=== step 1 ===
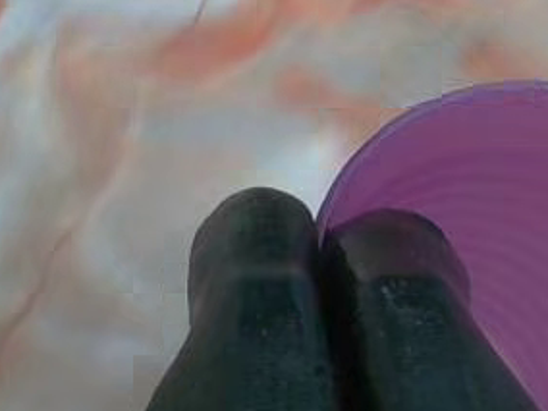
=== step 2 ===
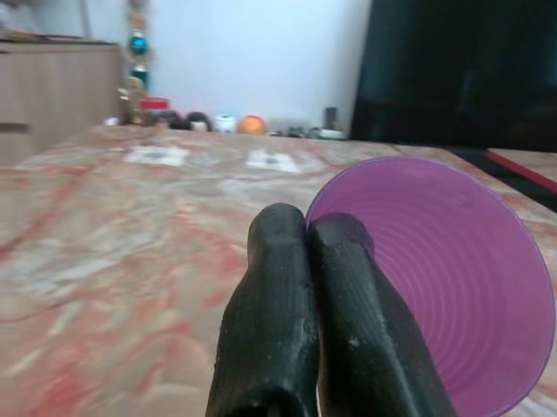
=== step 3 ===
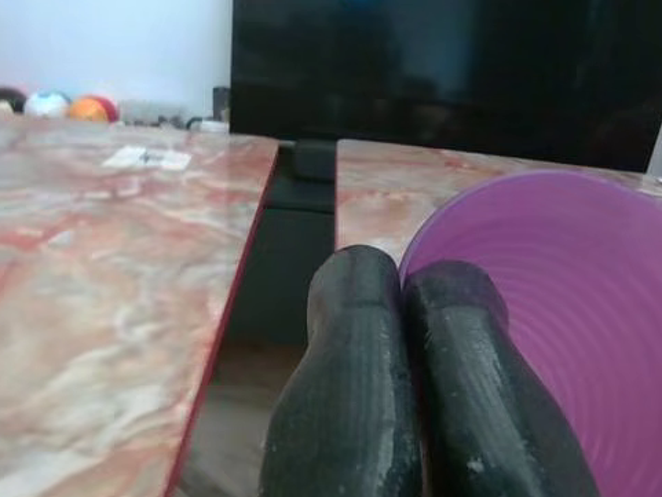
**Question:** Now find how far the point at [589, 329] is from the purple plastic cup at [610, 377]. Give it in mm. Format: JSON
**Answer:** {"estimate_mm": 12}

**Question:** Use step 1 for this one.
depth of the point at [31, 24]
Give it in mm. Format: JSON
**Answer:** {"estimate_mm": 256}

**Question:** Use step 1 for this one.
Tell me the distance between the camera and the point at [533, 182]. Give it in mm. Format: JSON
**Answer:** {"estimate_mm": 127}

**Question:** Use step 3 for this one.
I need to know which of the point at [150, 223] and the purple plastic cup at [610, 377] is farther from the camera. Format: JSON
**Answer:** {"estimate": "point at [150, 223]"}

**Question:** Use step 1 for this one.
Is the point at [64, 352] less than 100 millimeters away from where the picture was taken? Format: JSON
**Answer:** {"estimate": false}

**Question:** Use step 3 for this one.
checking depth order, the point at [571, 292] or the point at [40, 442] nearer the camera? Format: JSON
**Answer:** {"estimate": "point at [571, 292]"}

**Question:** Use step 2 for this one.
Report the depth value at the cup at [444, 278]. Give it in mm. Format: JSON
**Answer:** {"estimate_mm": 129}

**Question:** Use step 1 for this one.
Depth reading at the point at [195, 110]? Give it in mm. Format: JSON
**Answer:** {"estimate_mm": 246}

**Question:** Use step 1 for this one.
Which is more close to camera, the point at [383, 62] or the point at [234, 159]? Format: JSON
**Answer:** {"estimate": "point at [234, 159]"}

